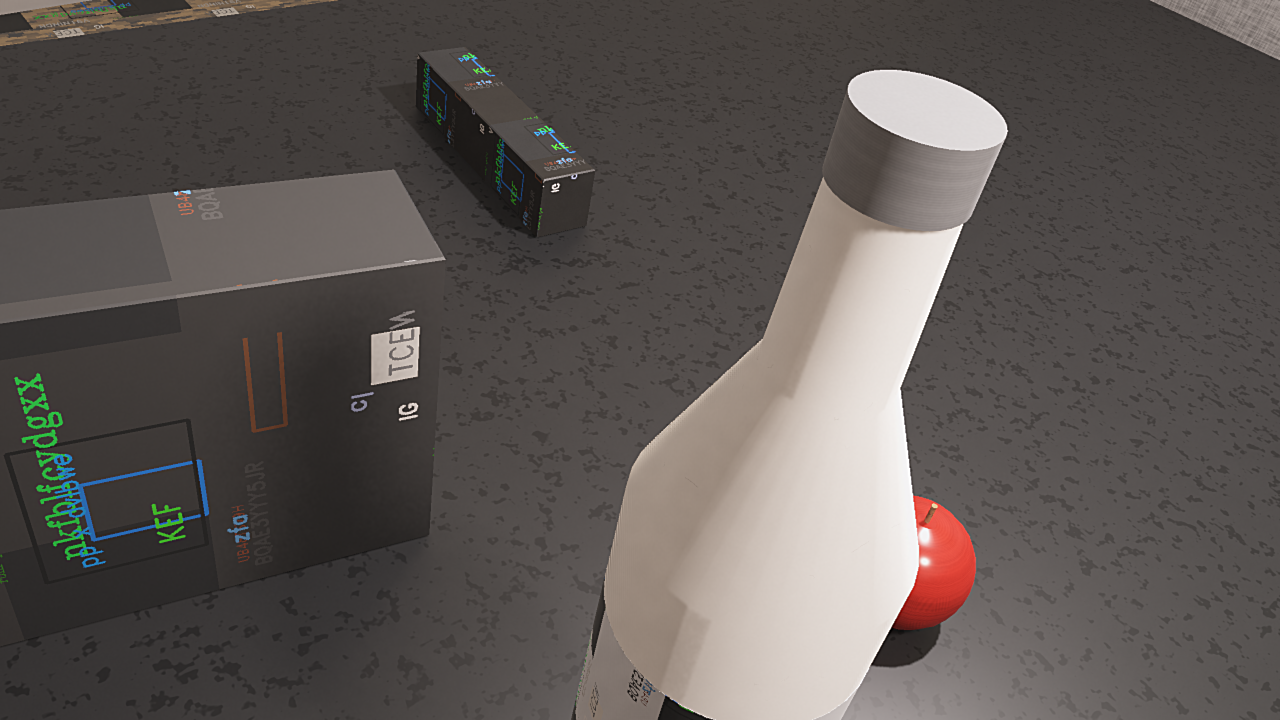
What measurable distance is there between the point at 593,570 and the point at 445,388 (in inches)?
5.33

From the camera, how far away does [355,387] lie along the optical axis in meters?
0.399

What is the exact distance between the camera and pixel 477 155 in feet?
2.314

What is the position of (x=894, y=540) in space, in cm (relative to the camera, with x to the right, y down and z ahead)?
(5.9, 4.2, 24.3)

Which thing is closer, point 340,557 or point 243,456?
point 243,456

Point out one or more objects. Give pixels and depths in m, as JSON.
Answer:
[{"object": "bottle", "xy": [797, 446], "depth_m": 0.226}]

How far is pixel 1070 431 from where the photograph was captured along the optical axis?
0.612 m

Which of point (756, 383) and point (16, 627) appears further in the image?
point (16, 627)

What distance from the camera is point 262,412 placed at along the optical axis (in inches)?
15.20

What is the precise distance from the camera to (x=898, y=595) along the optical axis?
25.0cm

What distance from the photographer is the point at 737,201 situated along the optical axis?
2.439 ft

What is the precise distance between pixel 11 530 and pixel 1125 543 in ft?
1.666

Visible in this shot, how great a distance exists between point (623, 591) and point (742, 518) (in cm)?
4.8

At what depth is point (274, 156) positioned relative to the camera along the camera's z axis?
2.258ft

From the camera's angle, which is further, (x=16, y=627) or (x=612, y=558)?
(x=16, y=627)

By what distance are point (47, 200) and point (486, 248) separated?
0.254m

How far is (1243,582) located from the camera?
0.542 metres

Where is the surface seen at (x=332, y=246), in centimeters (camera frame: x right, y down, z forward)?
(-10.8, -4.0, 37.2)
